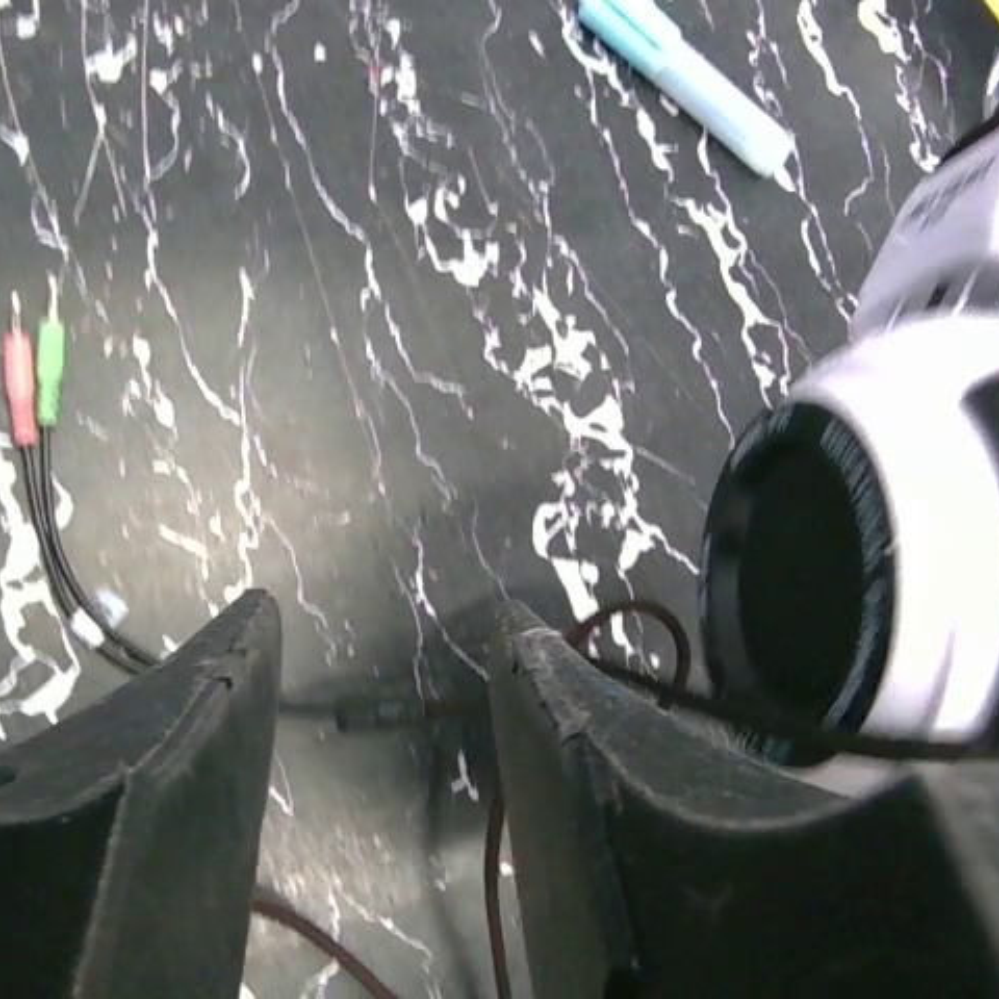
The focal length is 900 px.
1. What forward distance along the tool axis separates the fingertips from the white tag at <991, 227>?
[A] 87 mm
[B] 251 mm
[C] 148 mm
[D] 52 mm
D
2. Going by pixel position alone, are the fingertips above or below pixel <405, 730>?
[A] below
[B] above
B
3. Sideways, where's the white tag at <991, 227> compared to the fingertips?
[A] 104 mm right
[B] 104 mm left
A
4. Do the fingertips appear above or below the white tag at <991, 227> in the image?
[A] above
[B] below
B
